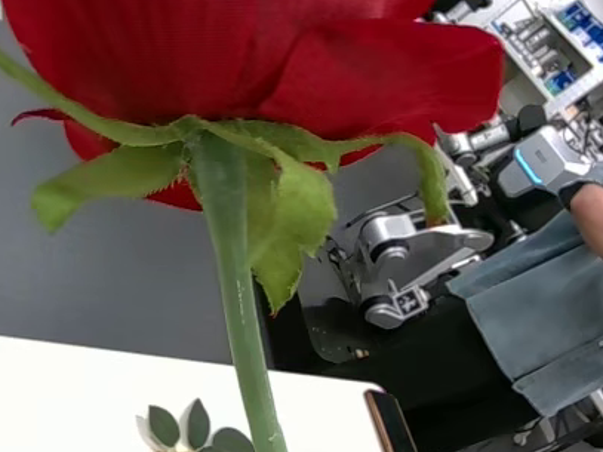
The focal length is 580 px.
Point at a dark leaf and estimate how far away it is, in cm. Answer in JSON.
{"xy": [163, 424], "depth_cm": 56.8}
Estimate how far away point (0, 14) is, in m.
2.113
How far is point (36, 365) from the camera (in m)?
0.514
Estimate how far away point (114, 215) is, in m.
1.953
